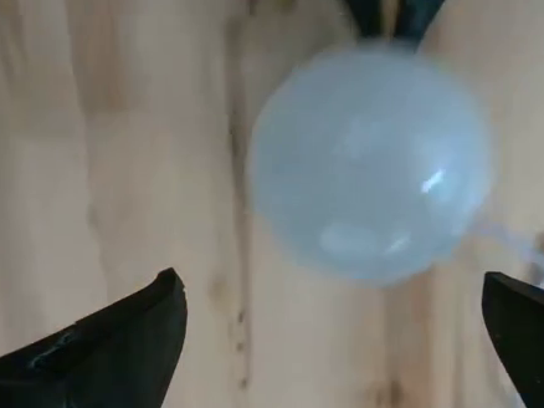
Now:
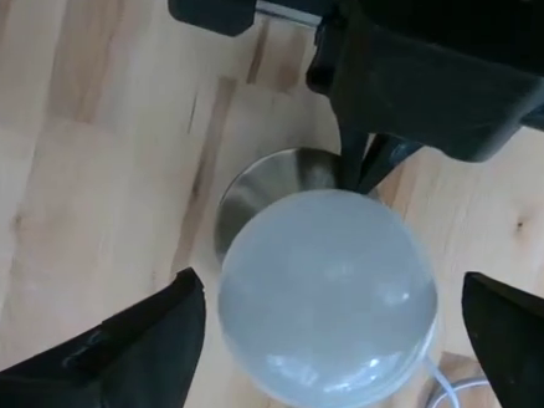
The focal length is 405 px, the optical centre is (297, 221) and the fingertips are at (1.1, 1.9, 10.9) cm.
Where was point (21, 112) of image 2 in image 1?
[64, 119]
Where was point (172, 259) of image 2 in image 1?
[232, 217]
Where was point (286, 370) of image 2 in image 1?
[336, 247]
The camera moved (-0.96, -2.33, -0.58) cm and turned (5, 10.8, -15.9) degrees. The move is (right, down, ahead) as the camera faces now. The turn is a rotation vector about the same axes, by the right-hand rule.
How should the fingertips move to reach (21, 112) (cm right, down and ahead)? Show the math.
Match in image 1: (64, 119)
Lens distortion: small
Without the rotation = (64, 119) rotated by (-5, -10.8, 15.9) degrees = (-4, 68)
Parallax in y = 68 − 112 = -44 px
Pixels from centre = 68 − 221 = -153 px
Depth = (focal length × move down − pixels from centre × move ahead) / parallax = (405 × (-2.33) − (-153) × (-0.58)) / (-44) = (-943.65 − 88.74) / (-44) = -1032.39 / (-44) = 23.5 cm
Right of the camera ≈ -16.2 cm
Down from the camera ≈ -6.4 cm
Offset = (right, down, depth) − fingertips = (-16.2, -6.4, 23.5) − (1.1, 1.9, 10.9) = (-17.3, -8.3, 12.6) cm
If I closed now, would that point be between the fingertips? no
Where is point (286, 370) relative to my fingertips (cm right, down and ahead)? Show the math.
Match in image 1: (336, 247)
Lens distortion: small
Without the rotation = (336, 247) rotated by (-5, -10.8, 15.9) degrees = (247, 282)
Parallax in y = 282 − 370 = -88 px
Pixels from centre = 282 − 221 = 61 px
Depth = (focal length × move down − pixels from centre × move ahead) / parallax = (405 × (-2.33) − 61 × (-0.58)) / (-88) = (-943.65 − (-35.38)) / (-88) = -908.27 / (-88) = 10.3 cm
Right of the camera = (x − centre x) × depth / focal length = (286 − 297) × 10.3 / 405 = -0.3 cm
Down from the camera = (y − centre y) × depth / focal length = (370 − 221) × 10.3 / 405 = 3.8 cm
Offset = (right, down, depth) − fingertips = (-0.3, 3.8, 10.3) − (1.1, 1.9, 10.9) = (-1.4, 1.9, -0.6) cm
If I closed now, would that point be between the fingertips? maybe
